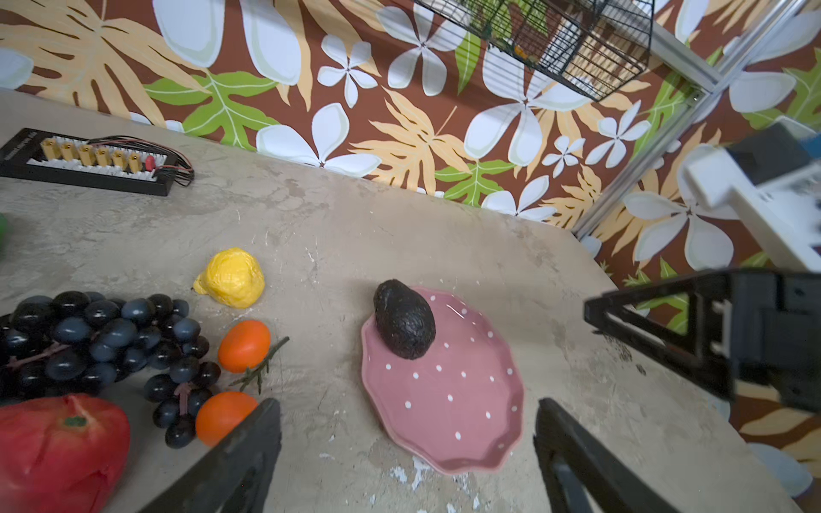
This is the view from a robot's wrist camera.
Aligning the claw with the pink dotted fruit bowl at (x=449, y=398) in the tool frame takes 46 millimetres right and 178 millimetres down.
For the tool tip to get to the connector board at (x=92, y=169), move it 349 millimetres left, 22 millimetres up and 269 millimetres forward.
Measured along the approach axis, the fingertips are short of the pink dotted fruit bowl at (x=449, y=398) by 147 millimetres.
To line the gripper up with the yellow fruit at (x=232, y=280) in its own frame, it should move 160 millimetres left and 52 millimetres down.
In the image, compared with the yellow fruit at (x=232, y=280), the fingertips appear lower.
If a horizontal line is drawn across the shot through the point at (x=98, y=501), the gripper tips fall above it.
